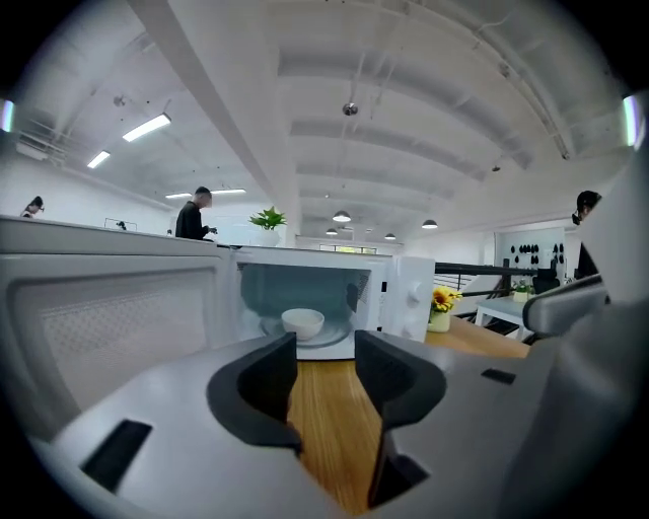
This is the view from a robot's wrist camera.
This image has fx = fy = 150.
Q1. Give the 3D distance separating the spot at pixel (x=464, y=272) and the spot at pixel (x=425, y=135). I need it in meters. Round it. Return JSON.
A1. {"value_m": 3.1}

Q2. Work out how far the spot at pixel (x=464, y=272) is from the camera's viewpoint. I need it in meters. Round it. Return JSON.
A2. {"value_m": 0.9}

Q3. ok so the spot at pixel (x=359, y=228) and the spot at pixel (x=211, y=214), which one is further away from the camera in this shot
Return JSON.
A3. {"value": "spot at pixel (x=359, y=228)"}

